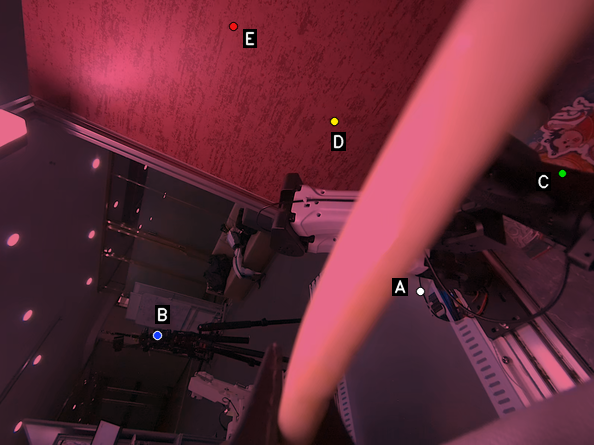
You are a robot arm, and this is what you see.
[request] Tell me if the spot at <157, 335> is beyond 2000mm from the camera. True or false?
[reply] false
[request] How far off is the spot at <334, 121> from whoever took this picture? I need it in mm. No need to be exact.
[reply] 608mm
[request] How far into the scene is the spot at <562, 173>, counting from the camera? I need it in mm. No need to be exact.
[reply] 224mm
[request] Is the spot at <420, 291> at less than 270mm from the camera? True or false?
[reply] false
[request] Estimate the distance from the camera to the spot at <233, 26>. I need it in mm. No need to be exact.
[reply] 484mm
